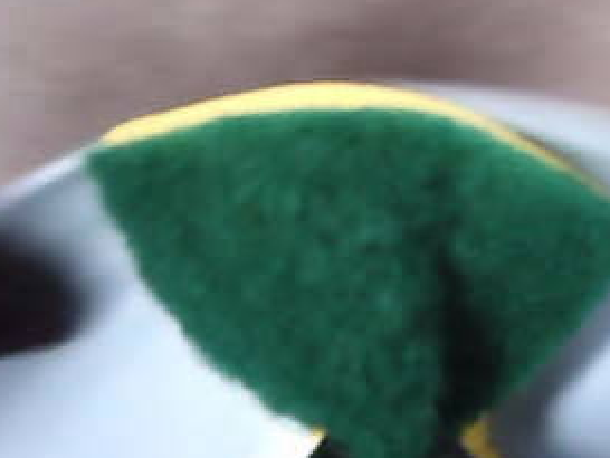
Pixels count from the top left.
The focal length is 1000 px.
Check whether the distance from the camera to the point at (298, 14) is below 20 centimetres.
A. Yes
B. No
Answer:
B
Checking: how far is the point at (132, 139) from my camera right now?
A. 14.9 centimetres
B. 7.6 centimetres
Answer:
A
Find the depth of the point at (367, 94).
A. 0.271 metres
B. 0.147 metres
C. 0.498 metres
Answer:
B
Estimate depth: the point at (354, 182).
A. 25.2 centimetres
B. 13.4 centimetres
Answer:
B
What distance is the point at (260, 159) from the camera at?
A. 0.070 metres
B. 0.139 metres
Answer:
B
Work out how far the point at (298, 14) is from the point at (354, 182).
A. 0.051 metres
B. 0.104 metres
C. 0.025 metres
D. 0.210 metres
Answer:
D
